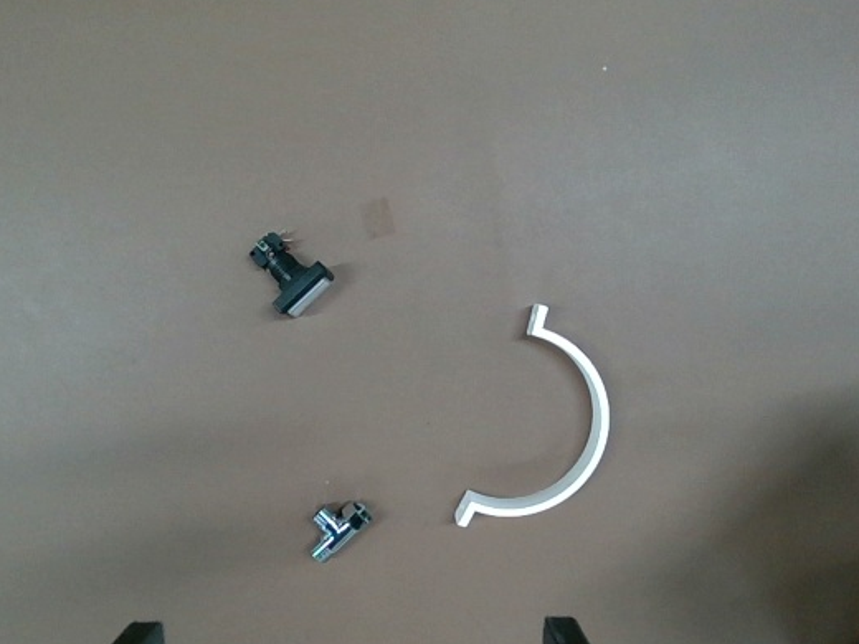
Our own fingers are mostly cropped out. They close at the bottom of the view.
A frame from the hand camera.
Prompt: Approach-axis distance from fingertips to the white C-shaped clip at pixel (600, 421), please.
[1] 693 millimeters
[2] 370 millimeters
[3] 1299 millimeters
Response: [2] 370 millimeters

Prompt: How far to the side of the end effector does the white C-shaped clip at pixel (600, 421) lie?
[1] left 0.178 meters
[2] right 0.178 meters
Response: [2] right 0.178 meters

